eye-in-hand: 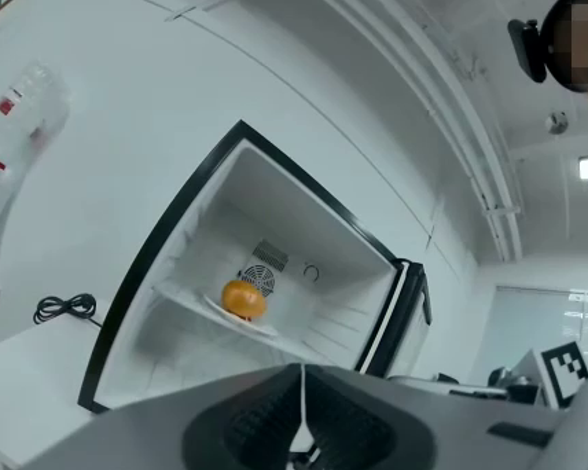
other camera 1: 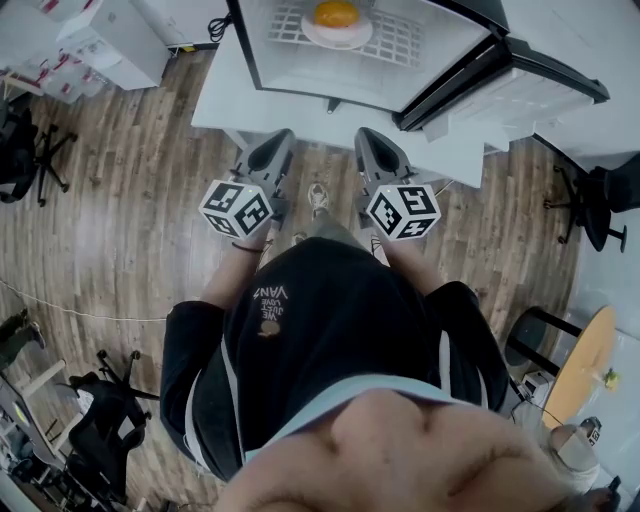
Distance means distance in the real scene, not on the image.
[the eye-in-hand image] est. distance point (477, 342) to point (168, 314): 3.13 metres.
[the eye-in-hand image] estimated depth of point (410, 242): 1.43 metres.
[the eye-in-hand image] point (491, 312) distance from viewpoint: 1.87 metres.
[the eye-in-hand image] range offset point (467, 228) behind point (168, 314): 1.60 metres.
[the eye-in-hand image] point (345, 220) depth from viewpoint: 0.35 metres.
